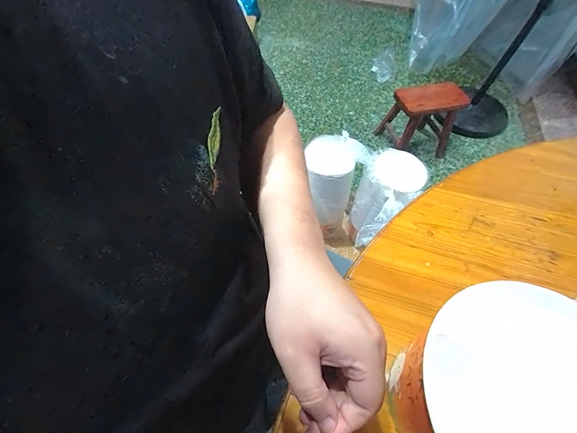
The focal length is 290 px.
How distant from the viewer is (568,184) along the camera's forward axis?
454 mm

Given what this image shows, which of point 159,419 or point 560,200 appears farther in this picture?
point 560,200

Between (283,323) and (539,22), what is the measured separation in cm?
194.5

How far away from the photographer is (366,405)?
20.3 cm

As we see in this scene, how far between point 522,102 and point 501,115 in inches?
11.99

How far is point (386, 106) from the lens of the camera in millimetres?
1764

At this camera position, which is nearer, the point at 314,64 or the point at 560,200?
the point at 560,200

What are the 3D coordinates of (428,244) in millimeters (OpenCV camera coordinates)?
(191, 38, 394)

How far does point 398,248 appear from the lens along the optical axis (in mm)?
391

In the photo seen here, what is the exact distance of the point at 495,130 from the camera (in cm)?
162.7

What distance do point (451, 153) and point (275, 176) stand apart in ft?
5.08

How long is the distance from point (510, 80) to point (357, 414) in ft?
7.00

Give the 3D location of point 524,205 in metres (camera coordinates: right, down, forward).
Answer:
(0.351, -0.016, 0.429)

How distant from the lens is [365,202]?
995 mm

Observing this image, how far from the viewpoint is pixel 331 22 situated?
226.2 centimetres

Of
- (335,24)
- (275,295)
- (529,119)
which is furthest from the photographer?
(335,24)

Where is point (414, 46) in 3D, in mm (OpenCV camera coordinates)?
(790, -1069, 1813)

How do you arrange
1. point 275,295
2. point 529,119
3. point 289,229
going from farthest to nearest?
point 529,119 > point 289,229 > point 275,295

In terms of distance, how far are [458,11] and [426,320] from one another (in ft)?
5.71

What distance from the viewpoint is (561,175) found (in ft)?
1.51

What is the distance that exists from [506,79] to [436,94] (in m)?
0.74

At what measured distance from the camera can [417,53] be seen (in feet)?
6.01
